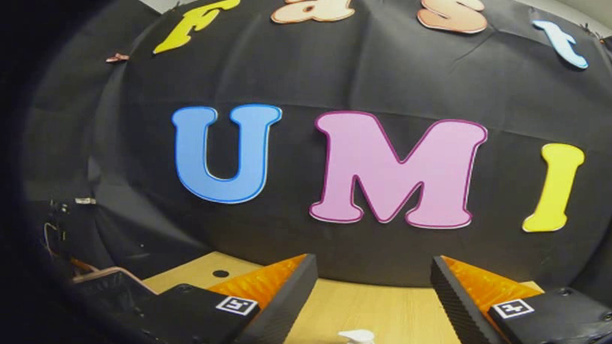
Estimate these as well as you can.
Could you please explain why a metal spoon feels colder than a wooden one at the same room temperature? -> Metal conducts heat away from your hand faster than wood does.
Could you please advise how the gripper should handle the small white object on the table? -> Grip it gently from both sides
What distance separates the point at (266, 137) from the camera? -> roughly 51.5 centimeters
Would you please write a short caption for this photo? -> A two-fingered gripper faces colourful letters on a black cloth above a wooden table.
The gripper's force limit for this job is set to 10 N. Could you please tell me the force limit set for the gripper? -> 10 N
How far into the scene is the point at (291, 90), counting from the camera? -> roughly 48.9 centimeters
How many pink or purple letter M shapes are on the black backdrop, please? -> There is one letter M on the backdrop.
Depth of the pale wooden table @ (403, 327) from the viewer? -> roughly 39.1 centimeters
